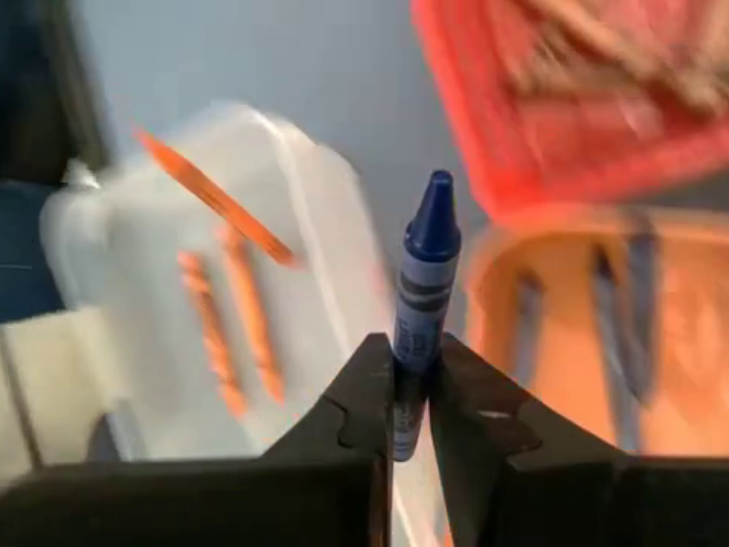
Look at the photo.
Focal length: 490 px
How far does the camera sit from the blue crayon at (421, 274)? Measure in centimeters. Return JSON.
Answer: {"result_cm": 7.7}
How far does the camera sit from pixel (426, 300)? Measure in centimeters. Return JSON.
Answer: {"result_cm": 8.0}
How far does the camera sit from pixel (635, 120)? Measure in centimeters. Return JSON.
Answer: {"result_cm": 17.3}
